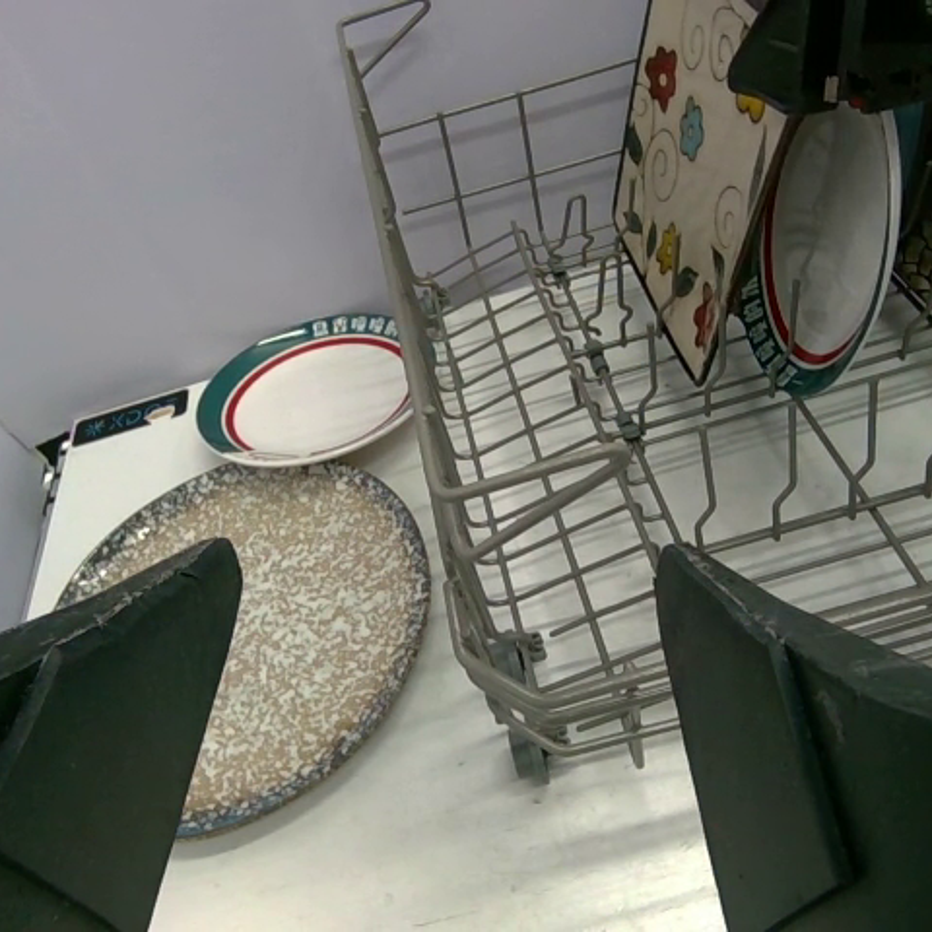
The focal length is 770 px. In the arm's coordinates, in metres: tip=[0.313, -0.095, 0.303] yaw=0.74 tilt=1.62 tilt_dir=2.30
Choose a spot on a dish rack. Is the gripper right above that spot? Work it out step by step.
Dish rack: at (909, 503)
Going straight down, the gripper lands at: (579, 909)
Gap right in the image ≈ 0.215 m
Gap up in the image ≈ 0.200 m
Image right, in the arm's axes = (cos(yaw), sin(yaw)) = (cos(0.74), sin(0.74)) = (0.738, 0.674)
Image up, in the arm's axes = (-sin(yaw), cos(yaw)) = (-0.674, 0.738)
Move = gap right · image right + gap up · image up = 0.215 · (0.738, 0.674) + 0.200 · (-0.674, 0.738) = (0.024, 0.293) m
New position = tip + move = (0.313, -0.095) + (0.024, 0.293) = (0.337, 0.198) m
Distance to move = √(0.024² + 0.293²) = 0.294 m
Lined up (within 0.02 m)? 0.294 ≥ 0.02, so no
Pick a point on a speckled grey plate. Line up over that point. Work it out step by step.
Speckled grey plate: at (327, 542)
Going straight down, the gripper lands at: (579, 909)
Gap right in the image ≈ -0.155 m
Gap up in the image ≈ 0.232 m
Image right, in the arm's axes = (cos(yaw), sin(yaw)) = (cos(0.74), sin(0.74)) = (0.738, 0.674)
Image up, in the arm's axes = (-sin(yaw), cos(yaw)) = (-0.674, 0.738)
Move = gap right · image right + gap up · image up = -0.155 · (0.738, 0.674) + 0.232 · (-0.674, 0.738) = (-0.271, 0.067) m
New position = tip + move = (0.313, -0.095) + (-0.271, 0.067) = (0.042, -0.028) m
Distance to move = √((-0.271)² + 0.067²) = 0.279 m
Lined up before the move (within 0.02 m)? 0.279 ≥ 0.02, so no
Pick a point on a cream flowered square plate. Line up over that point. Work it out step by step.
Cream flowered square plate: at (699, 140)
Going straight down, the gripper lands at: (579, 909)
Gap right in the image ≈ 0.124 m
Gap up in the image ≈ 0.374 m
Image right, in the arm's axes = (cos(yaw), sin(yaw)) = (cos(0.74), sin(0.74)) = (0.738, 0.674)
Image up, in the arm's axes = (-sin(yaw), cos(yaw)) = (-0.674, 0.738)
Move = gap right · image right + gap up · image up = 0.124 · (0.738, 0.674) + 0.374 · (-0.674, 0.738) = (-0.161, 0.360) m
New position = tip + move = (0.313, -0.095) + (-0.161, 0.360) = (0.152, 0.265) m
Distance to move = √((-0.161)² + 0.360²) = 0.394 m
Lined up before the move (within 0.02 m)? 0.394 ≥ 0.02, so no
